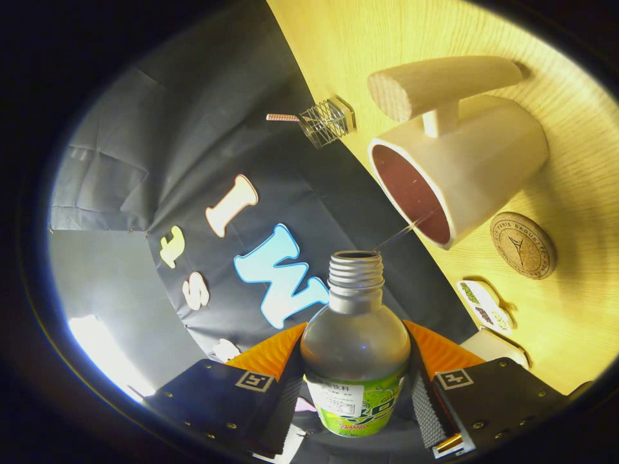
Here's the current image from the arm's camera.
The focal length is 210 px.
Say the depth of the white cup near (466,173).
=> 6.1 cm.
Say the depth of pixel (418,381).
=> 6.5 cm.
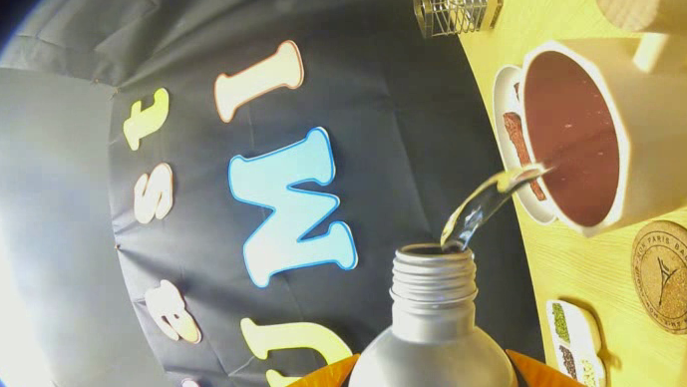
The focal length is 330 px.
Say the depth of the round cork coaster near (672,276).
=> 11.3 cm.
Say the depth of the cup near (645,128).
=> 5.3 cm.
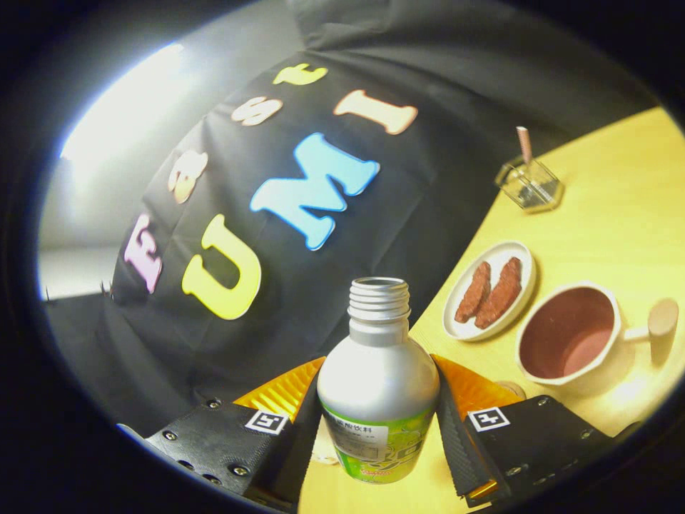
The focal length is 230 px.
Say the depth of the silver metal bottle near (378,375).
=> 8.8 cm.
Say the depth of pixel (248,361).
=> 65.1 cm.
